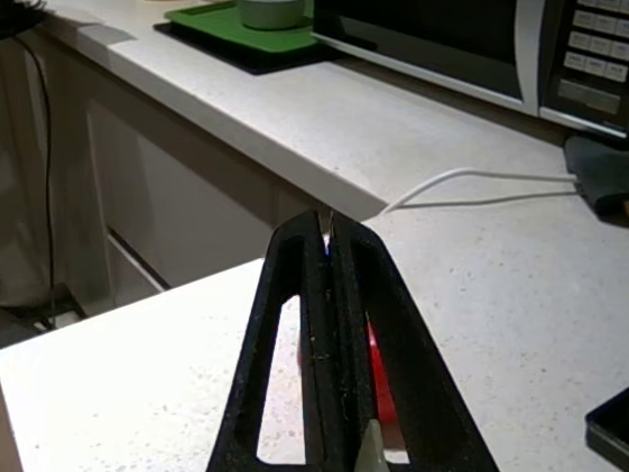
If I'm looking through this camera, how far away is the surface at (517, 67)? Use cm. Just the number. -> 77.1
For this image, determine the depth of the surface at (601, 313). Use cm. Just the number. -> 53.1
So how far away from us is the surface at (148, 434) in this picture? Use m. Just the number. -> 0.412
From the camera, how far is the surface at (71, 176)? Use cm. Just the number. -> 153.1
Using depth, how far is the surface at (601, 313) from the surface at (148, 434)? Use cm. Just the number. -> 32.6
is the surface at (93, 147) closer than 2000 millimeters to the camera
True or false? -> True.
